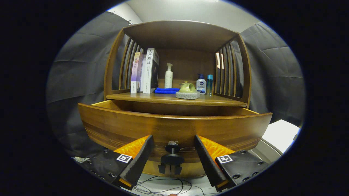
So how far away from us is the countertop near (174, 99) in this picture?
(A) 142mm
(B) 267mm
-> B
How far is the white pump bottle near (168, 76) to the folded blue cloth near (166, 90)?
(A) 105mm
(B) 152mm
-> A
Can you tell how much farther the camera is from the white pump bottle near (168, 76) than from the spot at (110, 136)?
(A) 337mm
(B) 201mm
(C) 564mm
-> A
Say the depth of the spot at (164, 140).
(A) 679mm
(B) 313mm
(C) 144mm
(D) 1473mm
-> C
